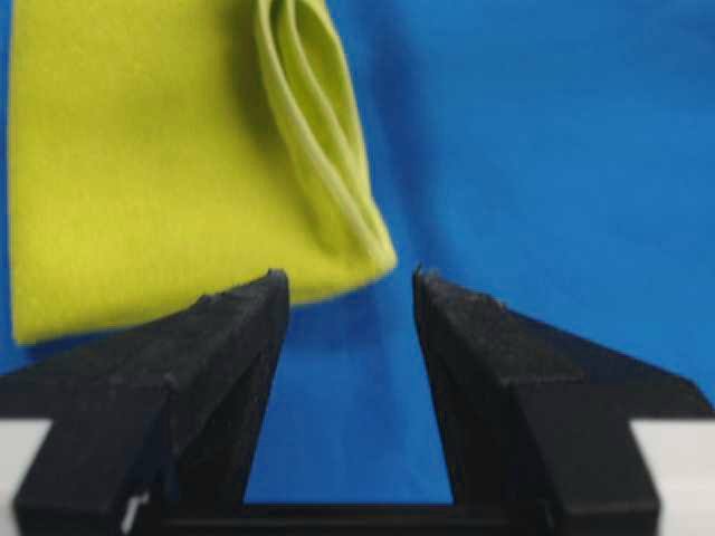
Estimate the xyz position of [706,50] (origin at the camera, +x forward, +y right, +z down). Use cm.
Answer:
(25.1, 12.9, -7.5)

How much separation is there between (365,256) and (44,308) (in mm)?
108

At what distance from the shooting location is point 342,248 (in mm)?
222

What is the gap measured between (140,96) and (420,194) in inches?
4.09

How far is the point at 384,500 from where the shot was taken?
234mm

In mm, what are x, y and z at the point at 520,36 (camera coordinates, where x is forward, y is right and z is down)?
(257, 64, -82)

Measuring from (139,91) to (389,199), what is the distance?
96 millimetres

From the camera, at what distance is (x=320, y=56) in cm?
22.3

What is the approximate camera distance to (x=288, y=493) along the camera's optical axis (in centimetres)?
23.7

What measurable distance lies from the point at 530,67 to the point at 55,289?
0.181 meters

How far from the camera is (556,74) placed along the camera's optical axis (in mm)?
253

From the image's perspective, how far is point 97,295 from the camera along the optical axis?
23.1 cm

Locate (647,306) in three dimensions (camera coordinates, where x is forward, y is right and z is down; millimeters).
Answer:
(237, 102, 15)

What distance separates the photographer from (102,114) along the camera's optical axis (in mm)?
246

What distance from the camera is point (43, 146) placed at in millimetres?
244

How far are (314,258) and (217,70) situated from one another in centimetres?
7.7

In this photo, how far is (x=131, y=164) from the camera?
0.242m

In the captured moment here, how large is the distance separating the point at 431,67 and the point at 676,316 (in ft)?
0.396
